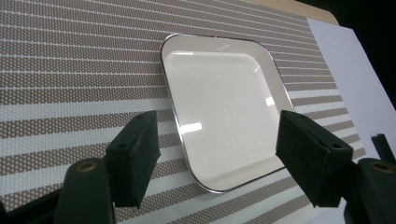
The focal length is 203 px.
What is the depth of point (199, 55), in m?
0.22
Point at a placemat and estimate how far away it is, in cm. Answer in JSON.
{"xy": [70, 70], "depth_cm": 15.8}
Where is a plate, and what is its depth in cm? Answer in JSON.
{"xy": [224, 102], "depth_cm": 21.6}
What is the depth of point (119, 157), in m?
0.07
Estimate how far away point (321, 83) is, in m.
0.33
